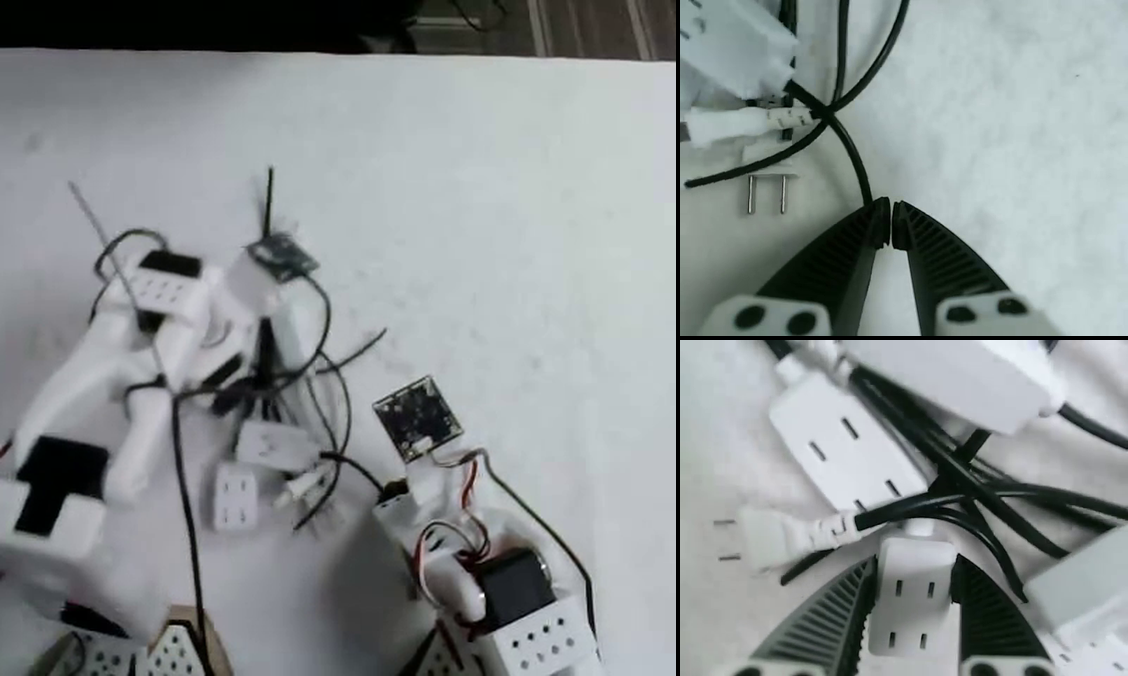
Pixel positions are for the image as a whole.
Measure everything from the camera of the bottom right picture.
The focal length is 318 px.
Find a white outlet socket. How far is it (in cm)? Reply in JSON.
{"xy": [911, 619], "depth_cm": 12.3}
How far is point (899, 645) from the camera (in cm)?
12.5
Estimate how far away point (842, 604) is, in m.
0.10
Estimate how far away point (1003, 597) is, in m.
0.10
